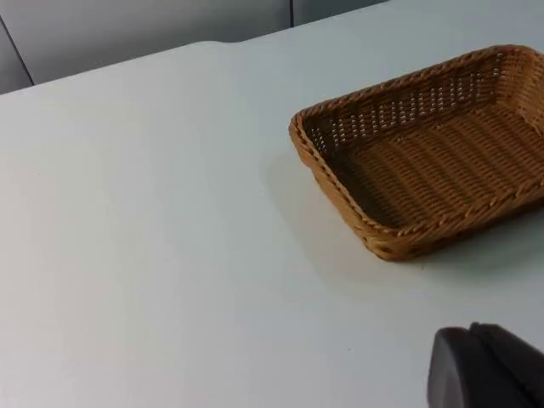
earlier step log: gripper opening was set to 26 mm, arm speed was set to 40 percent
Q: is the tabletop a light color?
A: Yes, the tabletop is white or very pale.
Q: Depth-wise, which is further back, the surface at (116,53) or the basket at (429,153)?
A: surface at (116,53)
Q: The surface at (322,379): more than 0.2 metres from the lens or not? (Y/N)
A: Y
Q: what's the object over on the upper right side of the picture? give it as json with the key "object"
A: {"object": "basket"}
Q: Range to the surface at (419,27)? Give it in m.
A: 0.749
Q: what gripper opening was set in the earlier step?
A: 26 mm
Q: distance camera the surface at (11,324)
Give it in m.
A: 0.471
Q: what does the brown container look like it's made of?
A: It seems to be made of woven wicker or a similar material.
